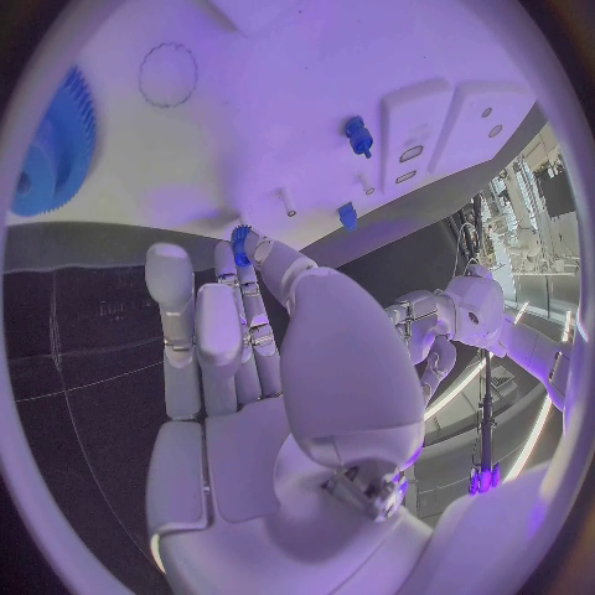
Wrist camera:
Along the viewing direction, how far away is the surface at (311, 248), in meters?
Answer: The depth is 0.319m.
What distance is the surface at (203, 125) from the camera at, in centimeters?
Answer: 5.8cm, roughly.
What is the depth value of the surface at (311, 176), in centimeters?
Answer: About 12.6cm from the camera.
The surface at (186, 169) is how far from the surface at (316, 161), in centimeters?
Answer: 9.1cm or so.
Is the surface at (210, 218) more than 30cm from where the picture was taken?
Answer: no
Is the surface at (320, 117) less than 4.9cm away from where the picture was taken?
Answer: no
